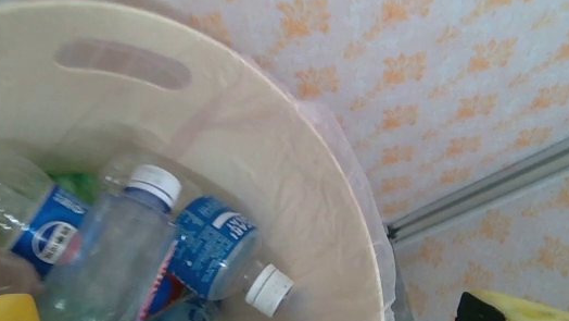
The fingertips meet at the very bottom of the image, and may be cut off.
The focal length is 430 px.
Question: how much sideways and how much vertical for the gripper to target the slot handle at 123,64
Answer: 0.080 metres left and 0.004 metres up.

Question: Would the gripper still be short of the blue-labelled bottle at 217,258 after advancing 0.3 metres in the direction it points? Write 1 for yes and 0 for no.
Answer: 0

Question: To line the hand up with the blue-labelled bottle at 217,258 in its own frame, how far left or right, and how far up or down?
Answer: 0.018 metres left and 0.110 metres down.

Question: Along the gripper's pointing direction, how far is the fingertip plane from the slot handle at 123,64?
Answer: 0.207 metres.

